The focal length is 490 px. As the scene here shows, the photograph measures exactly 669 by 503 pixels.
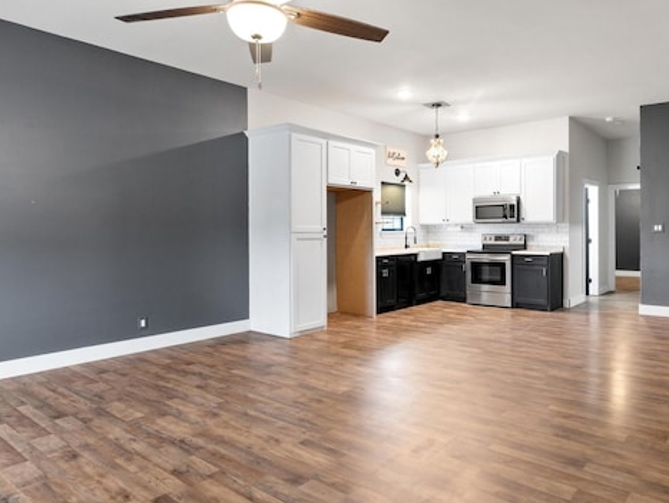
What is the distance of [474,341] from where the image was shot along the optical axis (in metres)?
5.25

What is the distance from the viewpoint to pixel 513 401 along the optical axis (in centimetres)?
342

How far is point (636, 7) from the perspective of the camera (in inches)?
141

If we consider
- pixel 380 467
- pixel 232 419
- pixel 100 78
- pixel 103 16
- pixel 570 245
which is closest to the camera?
pixel 380 467

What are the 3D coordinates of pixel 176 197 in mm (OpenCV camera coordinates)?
(-1720, -609, 5534)

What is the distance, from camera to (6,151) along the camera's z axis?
14.5 ft

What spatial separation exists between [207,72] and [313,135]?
1.37 m

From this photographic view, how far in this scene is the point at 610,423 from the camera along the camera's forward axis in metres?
2.98

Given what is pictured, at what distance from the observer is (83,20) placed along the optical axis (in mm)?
4261

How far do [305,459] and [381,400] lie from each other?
0.99m

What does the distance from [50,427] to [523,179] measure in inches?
262

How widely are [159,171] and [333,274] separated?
299cm

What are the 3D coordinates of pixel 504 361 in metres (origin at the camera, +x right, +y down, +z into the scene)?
(1.59, 1.02, 4.44)

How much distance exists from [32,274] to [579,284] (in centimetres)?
750

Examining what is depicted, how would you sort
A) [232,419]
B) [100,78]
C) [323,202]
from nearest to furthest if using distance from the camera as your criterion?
[232,419] → [100,78] → [323,202]

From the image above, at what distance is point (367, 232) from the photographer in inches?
273

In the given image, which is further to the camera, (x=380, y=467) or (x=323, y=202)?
(x=323, y=202)

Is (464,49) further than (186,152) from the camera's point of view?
No

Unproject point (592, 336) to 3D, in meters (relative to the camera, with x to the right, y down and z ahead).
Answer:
(2.98, 0.97, 5.44)

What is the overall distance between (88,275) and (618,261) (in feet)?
35.0

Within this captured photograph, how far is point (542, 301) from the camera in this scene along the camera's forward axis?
23.3 feet

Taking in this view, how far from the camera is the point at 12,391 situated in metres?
4.04
